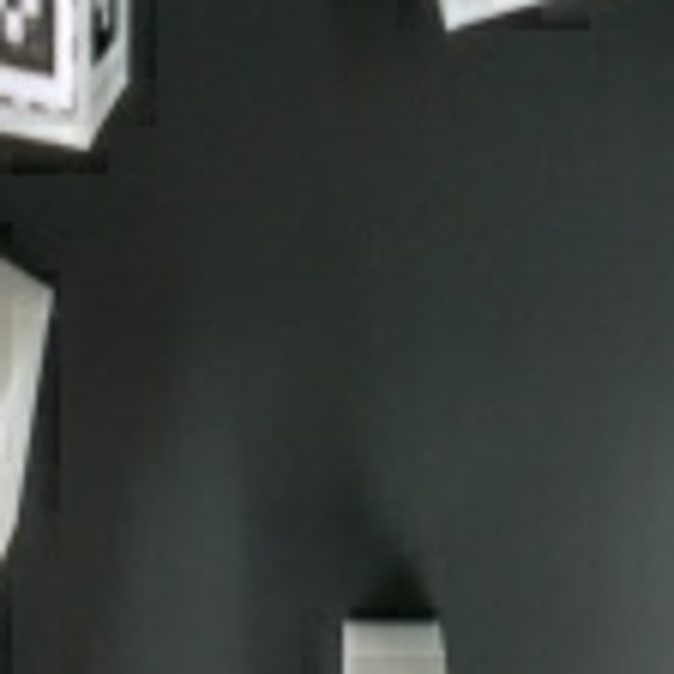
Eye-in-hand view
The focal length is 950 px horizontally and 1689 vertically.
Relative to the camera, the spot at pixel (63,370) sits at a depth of 7 inches.
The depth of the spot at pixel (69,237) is 7 inches.
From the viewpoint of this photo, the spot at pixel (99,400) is 7 inches away.
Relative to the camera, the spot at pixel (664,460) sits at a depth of 8 inches.
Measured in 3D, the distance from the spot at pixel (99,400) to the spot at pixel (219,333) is 1 inch.
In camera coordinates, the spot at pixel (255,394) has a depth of 7 inches.
